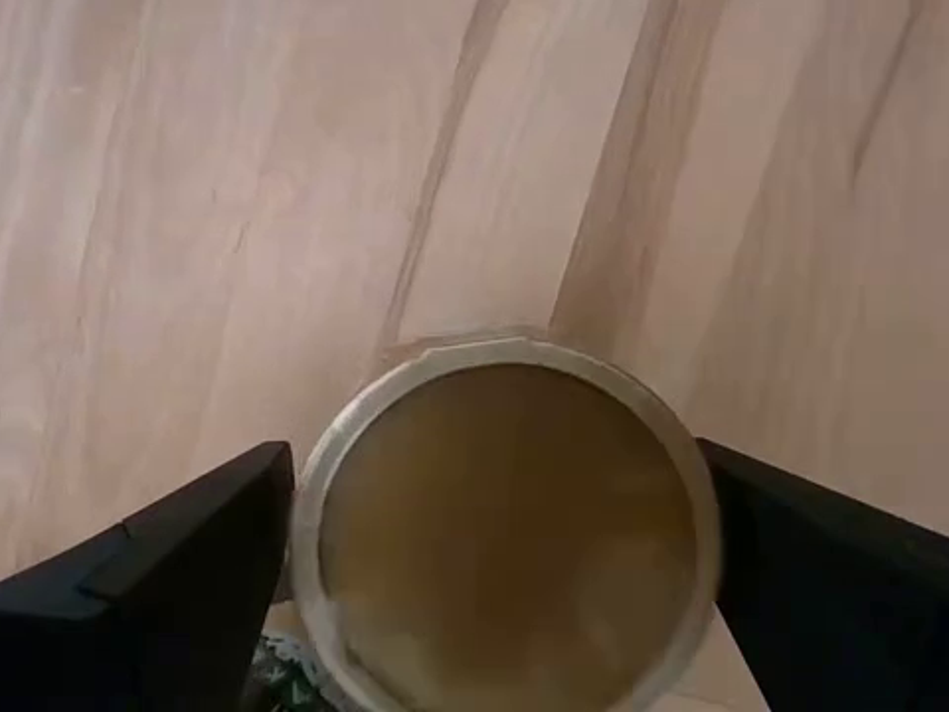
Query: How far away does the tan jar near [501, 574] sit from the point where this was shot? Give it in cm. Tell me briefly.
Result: Roughly 9.4 cm from the viewpoint.
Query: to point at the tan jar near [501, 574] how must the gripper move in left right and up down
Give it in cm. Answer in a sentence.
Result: Go 0.2 cm to the right and 0.6 cm down.
